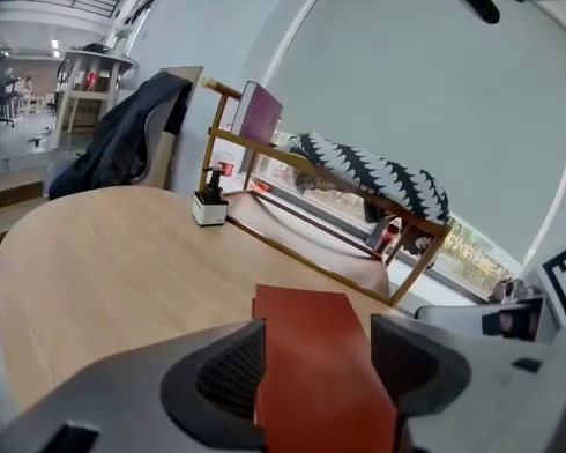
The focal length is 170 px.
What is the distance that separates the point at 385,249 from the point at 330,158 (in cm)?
56.2

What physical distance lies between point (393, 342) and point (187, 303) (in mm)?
263

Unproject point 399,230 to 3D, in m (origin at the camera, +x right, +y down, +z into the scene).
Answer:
(0.481, 0.014, 0.627)

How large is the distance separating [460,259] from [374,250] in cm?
66.5

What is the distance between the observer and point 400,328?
0.184 ft

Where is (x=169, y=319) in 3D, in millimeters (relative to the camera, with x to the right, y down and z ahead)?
(-154, 119, 201)

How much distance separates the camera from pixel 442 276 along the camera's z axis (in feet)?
2.275

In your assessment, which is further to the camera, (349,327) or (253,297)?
(253,297)

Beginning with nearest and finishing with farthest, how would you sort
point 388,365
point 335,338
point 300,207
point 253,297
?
point 388,365, point 335,338, point 253,297, point 300,207

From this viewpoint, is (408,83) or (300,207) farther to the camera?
(300,207)

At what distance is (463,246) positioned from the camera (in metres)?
0.699

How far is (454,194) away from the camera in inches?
21.30

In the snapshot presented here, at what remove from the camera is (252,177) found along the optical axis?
3.721ft

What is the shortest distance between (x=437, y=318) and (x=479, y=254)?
1.179 meters

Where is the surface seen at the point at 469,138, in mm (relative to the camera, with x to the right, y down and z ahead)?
(788, -411, 453)

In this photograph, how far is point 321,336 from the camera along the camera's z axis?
21.4 cm

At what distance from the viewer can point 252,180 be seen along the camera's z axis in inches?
43.31

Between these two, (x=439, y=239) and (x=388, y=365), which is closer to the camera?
(x=388, y=365)

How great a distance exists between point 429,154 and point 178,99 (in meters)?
1.087

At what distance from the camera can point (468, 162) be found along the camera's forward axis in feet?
1.574

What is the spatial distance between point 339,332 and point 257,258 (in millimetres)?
230

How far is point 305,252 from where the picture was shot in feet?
1.583

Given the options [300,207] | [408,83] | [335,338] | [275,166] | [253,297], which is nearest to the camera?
[335,338]
